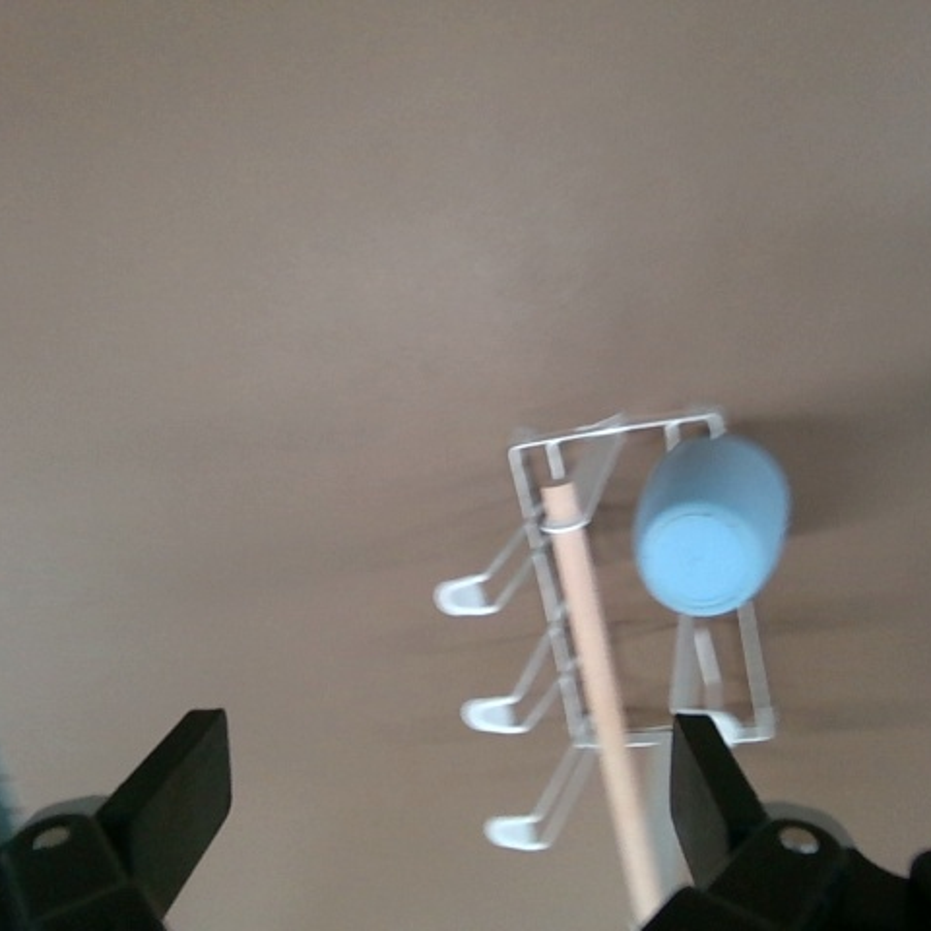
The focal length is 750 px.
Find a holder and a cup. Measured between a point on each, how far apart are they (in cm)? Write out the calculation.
Holder: pixel (590, 662), depth ≈ 33.8 cm
Cup: pixel (708, 528), depth ≈ 32.0 cm
Gap across the image ≈ 7.8 cm
Depth gap = 33.8 - 32.0 = 1.8 cm
Distance = sqrt(gap across the image^2 + depth gap^2) = sqrt(7.8^2 + 1.8^2) = 8.0 cm
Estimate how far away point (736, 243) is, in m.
0.43
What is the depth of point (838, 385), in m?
0.44
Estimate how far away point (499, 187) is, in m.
0.46
